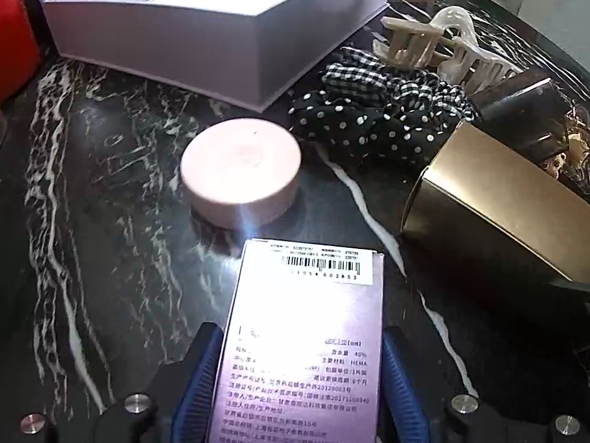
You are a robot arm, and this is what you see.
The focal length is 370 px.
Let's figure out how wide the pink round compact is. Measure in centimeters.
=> roughly 4.7 centimetres
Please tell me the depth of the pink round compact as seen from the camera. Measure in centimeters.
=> It's 14.3 centimetres away.
